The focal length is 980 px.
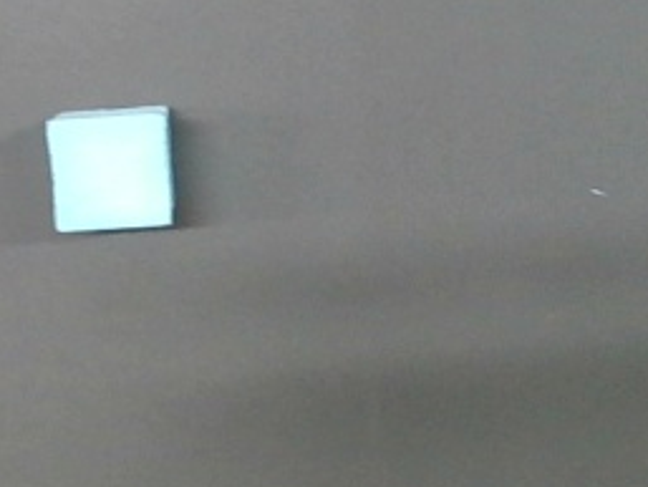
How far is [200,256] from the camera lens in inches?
22.63

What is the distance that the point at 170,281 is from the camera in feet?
1.888

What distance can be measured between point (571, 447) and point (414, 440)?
97 millimetres

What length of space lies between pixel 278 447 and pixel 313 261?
11.9cm

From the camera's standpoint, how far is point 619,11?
580mm

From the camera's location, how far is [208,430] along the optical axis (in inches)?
23.47

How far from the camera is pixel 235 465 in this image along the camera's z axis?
0.603 m

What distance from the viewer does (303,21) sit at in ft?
1.825

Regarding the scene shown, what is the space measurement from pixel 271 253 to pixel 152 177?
0.341 feet

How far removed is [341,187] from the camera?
57.8 centimetres

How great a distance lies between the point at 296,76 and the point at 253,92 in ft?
0.085

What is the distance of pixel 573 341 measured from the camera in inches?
24.23

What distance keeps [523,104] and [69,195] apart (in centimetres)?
26.5

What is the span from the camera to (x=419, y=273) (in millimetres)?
594

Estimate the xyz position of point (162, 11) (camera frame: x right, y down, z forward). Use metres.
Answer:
(-0.092, -0.131, 0.545)

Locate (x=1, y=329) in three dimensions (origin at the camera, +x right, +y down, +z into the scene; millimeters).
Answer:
(-194, 52, 567)

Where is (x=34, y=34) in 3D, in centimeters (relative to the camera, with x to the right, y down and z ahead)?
(-16.4, -11.9, 53.7)
